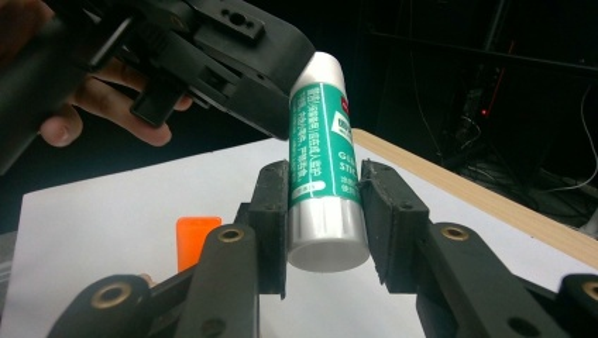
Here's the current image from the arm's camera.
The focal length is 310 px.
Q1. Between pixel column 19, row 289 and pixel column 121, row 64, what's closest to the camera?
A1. pixel column 121, row 64

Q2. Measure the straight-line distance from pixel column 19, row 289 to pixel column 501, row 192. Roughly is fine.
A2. roughly 180 centimetres

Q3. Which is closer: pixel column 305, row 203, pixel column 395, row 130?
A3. pixel column 305, row 203

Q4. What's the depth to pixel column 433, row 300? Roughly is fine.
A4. roughly 6 centimetres

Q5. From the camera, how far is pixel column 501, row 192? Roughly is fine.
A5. roughly 154 centimetres

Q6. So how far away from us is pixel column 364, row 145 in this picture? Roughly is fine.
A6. roughly 59 centimetres

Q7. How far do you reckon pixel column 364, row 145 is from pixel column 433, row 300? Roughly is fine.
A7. roughly 54 centimetres

